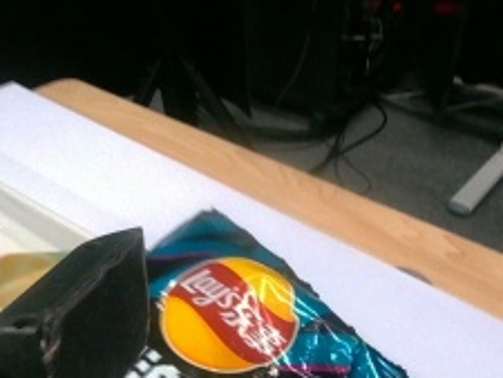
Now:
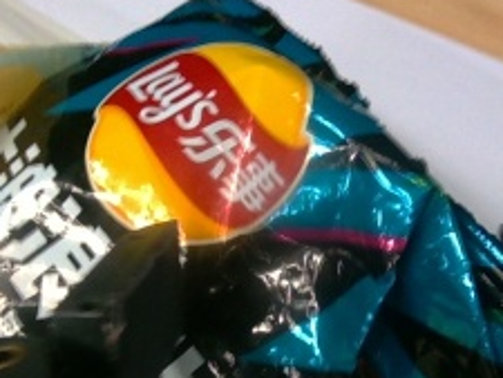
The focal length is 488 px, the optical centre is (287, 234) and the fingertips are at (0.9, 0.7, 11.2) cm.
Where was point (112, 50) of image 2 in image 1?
[155, 257]
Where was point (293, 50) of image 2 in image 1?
[266, 258]
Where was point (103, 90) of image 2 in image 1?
[162, 285]
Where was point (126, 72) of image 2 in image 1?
[173, 273]
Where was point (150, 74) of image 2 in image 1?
[193, 276]
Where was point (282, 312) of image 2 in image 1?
out of view
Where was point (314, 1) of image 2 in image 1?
[252, 209]
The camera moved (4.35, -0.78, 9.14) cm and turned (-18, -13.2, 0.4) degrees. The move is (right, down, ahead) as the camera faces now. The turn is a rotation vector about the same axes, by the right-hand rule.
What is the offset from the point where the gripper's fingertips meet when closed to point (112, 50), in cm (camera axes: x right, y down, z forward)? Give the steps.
Match in image 1: (155, 257)
Lens distortion: small
Without the rotation = (155, 257) rotated by (18, 13.2, -0.4) degrees = (269, 102)
Disparity in x = 269 - 112 = 157 px
Pixels from centre = 269 - 287 = -18 px
Depth = (focal length × move right - pixels from centre × move ahead) / disparity = (488 × 4.35 - (-18) × 9.14) / 157 = (2122.8 - (-164.52)) / 157 = 2287.32 / 157 = 14.6 cm
Right of the camera = (x - centre x) × depth / focal length = (112 - 287) × 14.6 / 488 = -5.2 cm
Down from the camera = (y - centre y) × depth / focal length = (50 - 234) × 14.6 / 488 = -5.5 cm
From the fingertips = (right, down, depth) - fingertips = (-5.2, -5.5, 14.6) - (0.9, 0.7, 11.2) = (-6.1, -6.2, 3.4) cm
Would closing now pinch that exact spot? no
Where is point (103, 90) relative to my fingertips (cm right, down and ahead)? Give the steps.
Match in image 1: (162, 285)
Lens distortion: small
Without the rotation = (162, 285) rotated by (18, 13.2, -0.4) degrees = (277, 131)
Disparity in x = 277 - 103 = 174 px
Pixels from centre = 277 - 287 = -10 px
Depth = (focal length × move right - pixels from centre × move ahead) / disparity = (488 × 4.35 - (-10) × 9.14) / 174 = (2122.8 - (-91.4)) / 174 = 2214.2 / 174 = 12.7 cm
Right of the camera = (x - centre x) × depth / focal length = (103 - 287) × 12.7 / 488 = -4.8 cm
Down from the camera = (y - centre y) × depth / focal length = (90 - 234) × 12.7 / 488 = -3.7 cm
From the fingertips = (right, down, depth) - fingertips = (-4.8, -3.7, 12.7) - (0.9, 0.7, 11.2) = (-5.7, -4.4, 1.5) cm
Would closing now pinch that exact spot? no
